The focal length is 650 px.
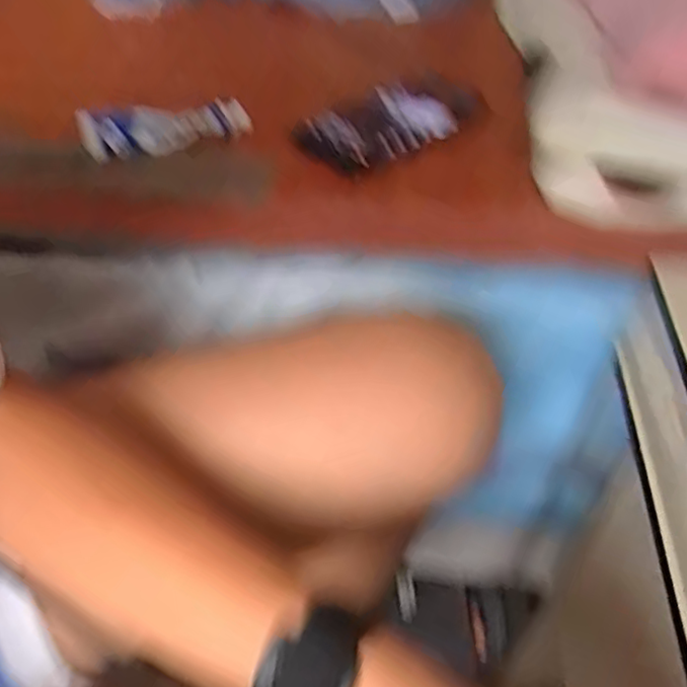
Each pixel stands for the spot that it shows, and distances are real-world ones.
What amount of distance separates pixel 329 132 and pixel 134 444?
31.9 centimetres

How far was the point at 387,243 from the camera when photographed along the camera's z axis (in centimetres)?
45.8

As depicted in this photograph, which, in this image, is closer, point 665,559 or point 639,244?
point 665,559

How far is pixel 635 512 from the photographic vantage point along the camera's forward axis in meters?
0.519

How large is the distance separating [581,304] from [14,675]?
0.386 m

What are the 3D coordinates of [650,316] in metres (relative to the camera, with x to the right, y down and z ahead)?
(0.176, -0.015, 0.372)

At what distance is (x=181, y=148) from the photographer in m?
0.527

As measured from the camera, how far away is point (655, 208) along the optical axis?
0.452m

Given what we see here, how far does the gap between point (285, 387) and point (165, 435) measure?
69 millimetres

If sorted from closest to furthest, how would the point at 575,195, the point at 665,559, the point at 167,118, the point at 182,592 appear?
the point at 182,592, the point at 665,559, the point at 575,195, the point at 167,118

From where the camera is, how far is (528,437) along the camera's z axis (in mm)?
527

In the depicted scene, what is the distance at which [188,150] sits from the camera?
0.525 metres

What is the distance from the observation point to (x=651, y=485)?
13.91 inches

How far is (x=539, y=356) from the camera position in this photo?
1.487 feet

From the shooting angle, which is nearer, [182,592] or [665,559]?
[182,592]

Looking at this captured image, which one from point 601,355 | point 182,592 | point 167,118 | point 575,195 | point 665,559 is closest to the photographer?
point 182,592

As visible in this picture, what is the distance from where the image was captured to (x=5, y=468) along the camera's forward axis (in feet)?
0.911

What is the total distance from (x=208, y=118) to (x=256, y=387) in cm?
27.0

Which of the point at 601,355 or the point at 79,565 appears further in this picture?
the point at 601,355

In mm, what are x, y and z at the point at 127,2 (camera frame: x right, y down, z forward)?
(-263, -415, 790)

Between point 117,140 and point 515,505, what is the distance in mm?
461

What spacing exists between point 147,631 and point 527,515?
0.405 m

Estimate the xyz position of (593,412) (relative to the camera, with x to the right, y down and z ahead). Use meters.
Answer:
(0.180, 0.050, 0.469)
